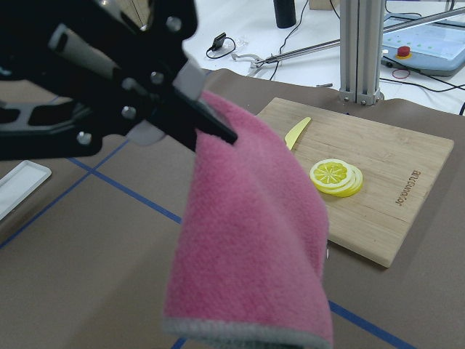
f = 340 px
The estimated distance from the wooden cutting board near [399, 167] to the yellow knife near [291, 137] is 0.178 metres.
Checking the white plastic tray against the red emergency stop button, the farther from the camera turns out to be the red emergency stop button.
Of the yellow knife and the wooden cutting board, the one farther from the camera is the yellow knife.
